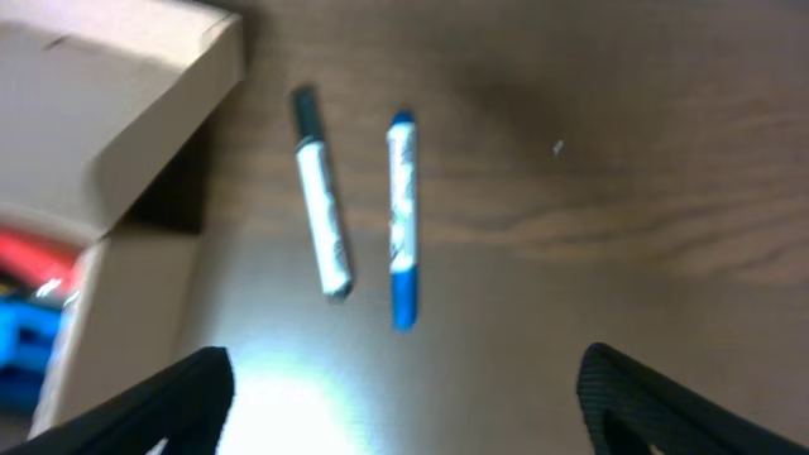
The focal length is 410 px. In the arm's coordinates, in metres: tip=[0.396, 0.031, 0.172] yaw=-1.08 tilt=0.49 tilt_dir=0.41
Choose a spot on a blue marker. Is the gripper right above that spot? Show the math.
Blue marker: at (402, 128)
Where the gripper would land: (391, 293)
Gap right in the picture: about 0.007 m
Gap up in the picture: about 0.109 m
Picture right, in the arm's axes = (cos(yaw), sin(yaw)) = (cos(-1.08), sin(-1.08)) = (0.471, -0.882)
Picture up, in the arm's axes = (-sin(yaw), cos(yaw)) = (0.882, 0.471)
Move = gap right * picture right + gap up * picture up = 0.007 * (0.471, -0.882) + 0.109 * (0.882, 0.471) = (0.099, 0.045) m
Goal = tip + move = (0.396, 0.031) + (0.099, 0.045) = (0.495, 0.076) m
Length of the move = sqrt(0.099^2 + 0.045^2) = 0.109 m
Lined up (within 0.02 m)? 0.109 >= 0.02, so no
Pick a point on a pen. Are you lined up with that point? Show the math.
Pen: at (312, 159)
Where the gripper would land: (391, 293)
Gap right in the picture: about -0.051 m
Gap up in the picture: about 0.086 m
Picture right, in the arm's axes = (cos(yaw), sin(yaw)) = (cos(-1.08), sin(-1.08)) = (0.471, -0.882)
Picture up, in the arm's axes = (-sin(yaw), cos(yaw)) = (0.882, 0.471)
Move = gap right * picture right + gap up * picture up = -0.051 * (0.471, -0.882) + 0.086 * (0.882, 0.471) = (0.052, 0.085) m
Goal = tip + move = (0.396, 0.031) + (0.052, 0.085) = (0.448, 0.116) m
Length of the move = sqrt(0.052^2 + 0.085^2) = 0.100 m
Lined up (within 0.02 m)? 0.100 >= 0.02, so no
